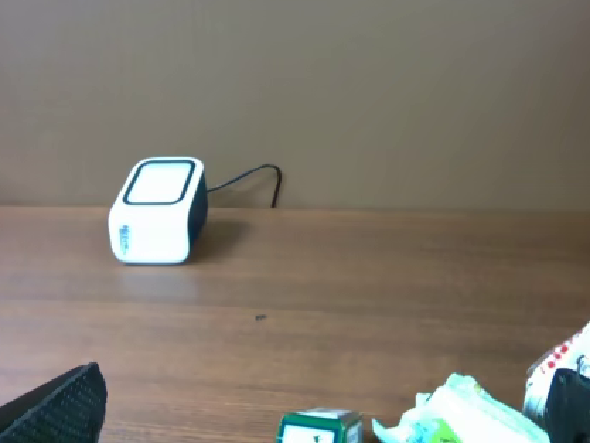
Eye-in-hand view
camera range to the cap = cap not found
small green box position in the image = (317, 442)
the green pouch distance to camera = 25.2 centimeters
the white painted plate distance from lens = not in this picture
